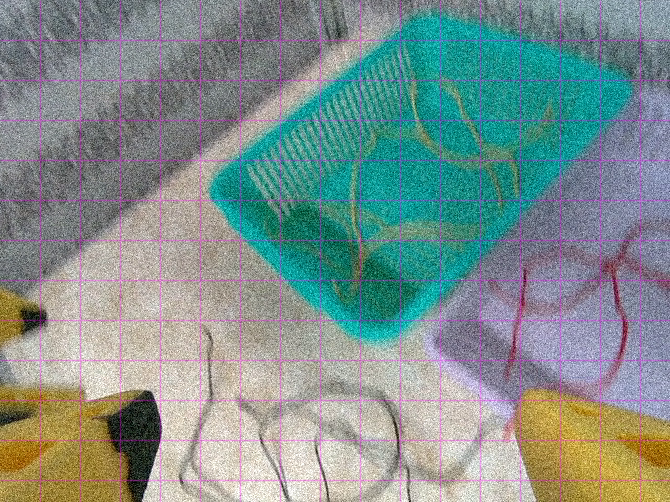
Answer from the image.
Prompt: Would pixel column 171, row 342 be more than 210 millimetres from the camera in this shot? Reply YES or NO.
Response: YES.

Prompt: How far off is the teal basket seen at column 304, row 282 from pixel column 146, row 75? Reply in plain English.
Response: It comes to 419 millimetres.

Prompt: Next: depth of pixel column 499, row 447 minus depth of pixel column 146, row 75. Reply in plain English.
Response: About -219 millimetres.

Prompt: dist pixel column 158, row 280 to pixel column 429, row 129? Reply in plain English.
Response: It comes to 393 millimetres.

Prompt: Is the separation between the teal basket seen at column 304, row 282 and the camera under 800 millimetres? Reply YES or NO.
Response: YES.

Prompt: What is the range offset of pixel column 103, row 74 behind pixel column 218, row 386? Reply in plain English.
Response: About 99 millimetres further away.

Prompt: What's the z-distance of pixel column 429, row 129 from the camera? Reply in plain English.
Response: Somewhere near 529 millimetres.

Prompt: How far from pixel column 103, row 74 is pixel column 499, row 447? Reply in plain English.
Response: Roughly 613 millimetres in a straight line.

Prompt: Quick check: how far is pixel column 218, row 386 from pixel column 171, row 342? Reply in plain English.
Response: That's roughly 83 millimetres.

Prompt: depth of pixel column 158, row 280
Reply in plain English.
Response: Roughly 509 millimetres.

